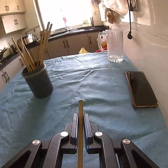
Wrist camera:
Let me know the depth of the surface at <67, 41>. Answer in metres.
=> 1.334 metres
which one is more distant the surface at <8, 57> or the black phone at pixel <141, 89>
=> the surface at <8, 57>
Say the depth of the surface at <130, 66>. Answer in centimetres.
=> 35.7 centimetres
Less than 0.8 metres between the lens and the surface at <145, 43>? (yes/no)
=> yes
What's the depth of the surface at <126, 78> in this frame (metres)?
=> 0.290 metres
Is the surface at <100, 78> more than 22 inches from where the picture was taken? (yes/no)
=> no
